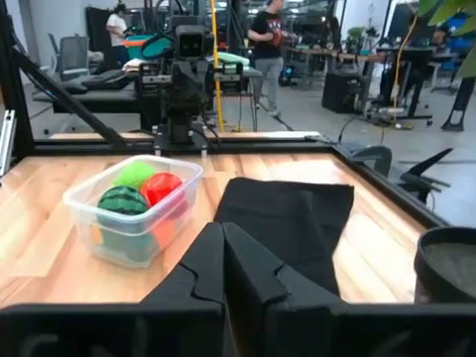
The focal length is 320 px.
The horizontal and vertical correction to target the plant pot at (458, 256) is 224 millimeters to the right and 107 millimeters down.
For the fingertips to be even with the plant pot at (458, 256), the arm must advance 148 millimeters.
